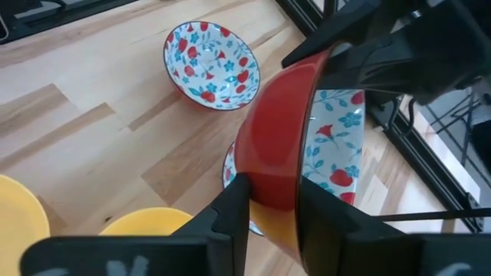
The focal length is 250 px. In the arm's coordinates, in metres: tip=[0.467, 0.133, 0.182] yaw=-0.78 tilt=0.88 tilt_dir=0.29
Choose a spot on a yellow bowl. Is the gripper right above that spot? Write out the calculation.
Yellow bowl: pixel (150, 221)
Going straight down, the gripper lands at: (176, 211)
Error right in the picture ≈ -0.018 m
Error up in the picture ≈ -0.010 m
Picture right, in the arm's axes = (cos(yaw), sin(yaw)) = (cos(-0.78), sin(-0.78)) = (0.711, -0.703)
Picture up, in the arm's axes = (-sin(yaw), cos(yaw)) = (0.703, 0.711)
Move = error right * picture right + error up * picture up = -0.018 * (0.711, -0.703) + (-0.010) * (0.703, 0.711) = (-0.020, 0.006) m
Target = tip + move = (0.467, 0.133) + (-0.020, 0.006) = (0.447, 0.139) m
Length of the move = sqrt((-0.020)^2 + 0.006^2) = 0.021 m
Lined up (within 0.02 m)? 0.021 >= 0.02, so no
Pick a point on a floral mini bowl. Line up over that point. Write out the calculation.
Floral mini bowl: pixel (212, 67)
Going straight down, the gripper lands at: (176, 211)
Error right in the picture ≈ 0.037 m
Error up in the picture ≈ 0.193 m
Picture right, in the arm's axes = (cos(yaw), sin(yaw)) = (cos(-0.78), sin(-0.78)) = (0.711, -0.703)
Picture up, in the arm's axes = (-sin(yaw), cos(yaw)) = (0.703, 0.711)
Move = error right * picture right + error up * picture up = 0.037 * (0.711, -0.703) + 0.193 * (0.703, 0.711) = (0.162, 0.111) m
Target = tip + move = (0.467, 0.133) + (0.162, 0.111) = (0.629, 0.244) m
Length of the move = sqrt(0.162^2 + 0.111^2) = 0.196 m
Lined up to begin with (within 0.02 m)? 0.196 >= 0.02, so no
